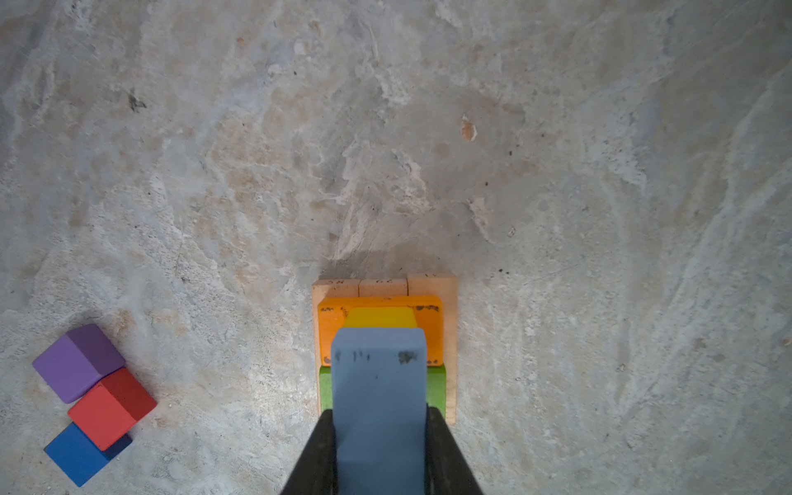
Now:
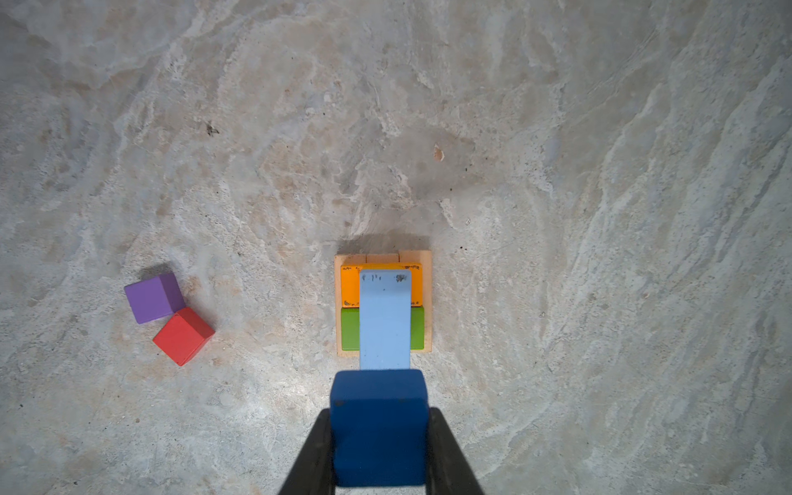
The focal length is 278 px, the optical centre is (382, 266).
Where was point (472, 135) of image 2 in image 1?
[521, 99]
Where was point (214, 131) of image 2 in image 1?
[140, 105]
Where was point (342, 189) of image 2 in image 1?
[325, 186]
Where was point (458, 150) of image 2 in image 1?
[497, 123]
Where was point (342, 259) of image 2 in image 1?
[323, 291]
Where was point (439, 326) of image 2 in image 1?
[466, 382]
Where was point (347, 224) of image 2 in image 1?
[332, 237]
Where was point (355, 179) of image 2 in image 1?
[343, 170]
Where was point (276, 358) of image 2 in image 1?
[240, 420]
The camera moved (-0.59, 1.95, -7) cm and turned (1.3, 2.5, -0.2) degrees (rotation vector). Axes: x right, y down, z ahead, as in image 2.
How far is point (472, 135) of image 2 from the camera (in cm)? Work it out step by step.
Match in image 1: (521, 99)
Lens distortion: small, but non-square pixels can throw off triangulation
Estimated depth ~ 21.4 cm
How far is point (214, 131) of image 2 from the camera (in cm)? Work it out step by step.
Match in image 1: (140, 105)
Lens distortion: small, but non-square pixels can throw off triangulation
Estimated depth ~ 21.4 cm
